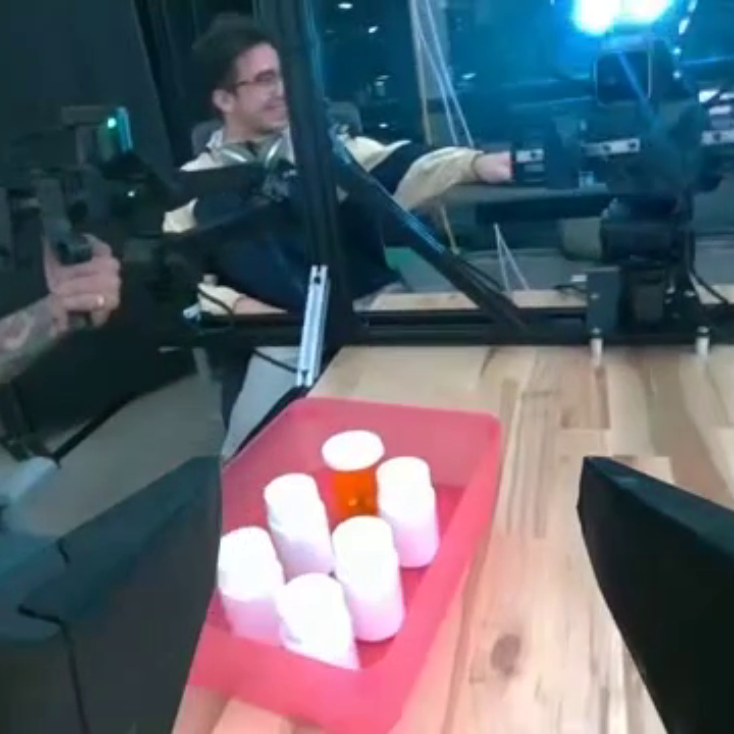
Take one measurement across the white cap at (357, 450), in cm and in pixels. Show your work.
Actual size ≈ 4.6 cm
Edges: (323, 450), (384, 450)
Apparent size = 384 - 323 = 61 px
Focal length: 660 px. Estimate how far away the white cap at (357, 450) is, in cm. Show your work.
Depth = focal length · actual size / apparent size = 660 · 4.6 / 61 = 49.8 cm
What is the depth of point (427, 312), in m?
0.85
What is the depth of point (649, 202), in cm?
65.9
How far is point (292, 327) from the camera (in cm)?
87.6
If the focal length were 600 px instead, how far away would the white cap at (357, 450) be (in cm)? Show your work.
Depth = focal length · actual size / apparent size = 600 · 4.6 / 61 = 45.2 cm
